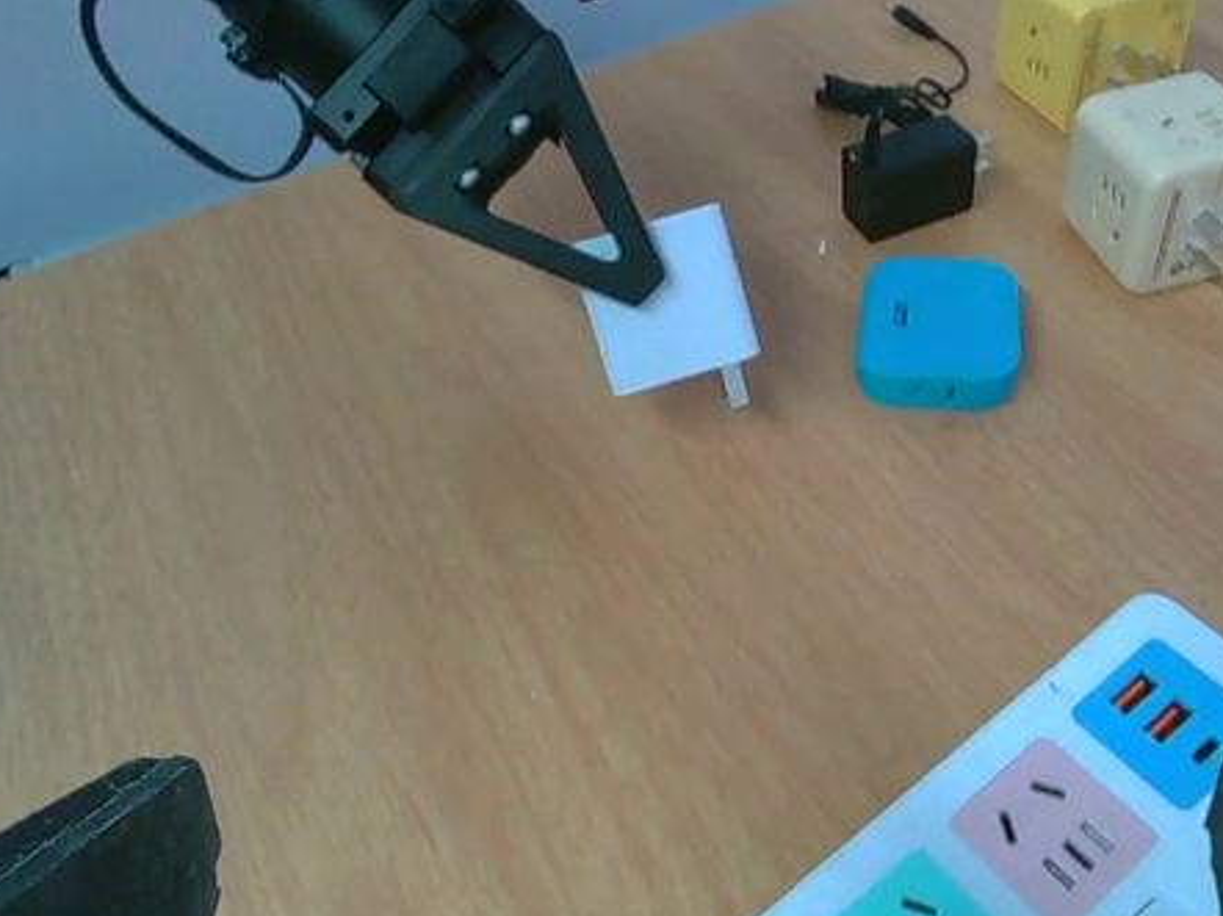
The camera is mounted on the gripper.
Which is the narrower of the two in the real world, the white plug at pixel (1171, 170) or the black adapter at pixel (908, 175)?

The black adapter.

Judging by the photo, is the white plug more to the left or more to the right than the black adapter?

Right.

